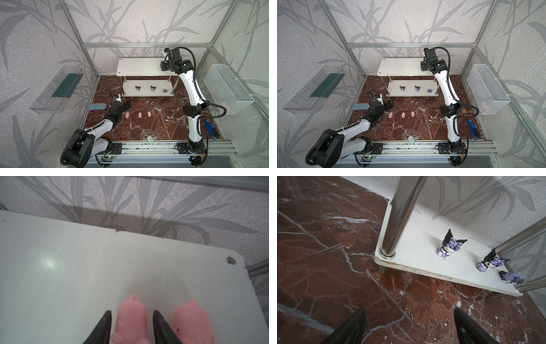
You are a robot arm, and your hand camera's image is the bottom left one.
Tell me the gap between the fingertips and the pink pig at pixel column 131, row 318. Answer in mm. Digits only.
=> 10
